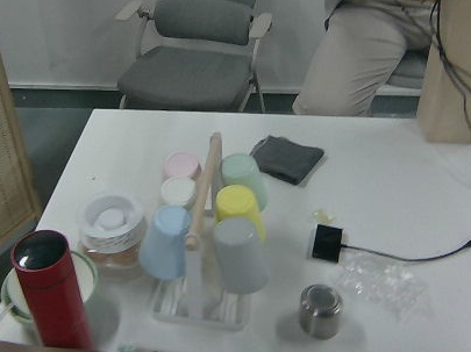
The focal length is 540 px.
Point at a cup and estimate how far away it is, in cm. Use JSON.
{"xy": [162, 248], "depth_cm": 69.7}
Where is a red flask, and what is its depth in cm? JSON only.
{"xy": [41, 254], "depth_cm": 64.9}
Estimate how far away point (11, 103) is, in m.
1.621
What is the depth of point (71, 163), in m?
1.078
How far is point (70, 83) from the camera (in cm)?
256.4
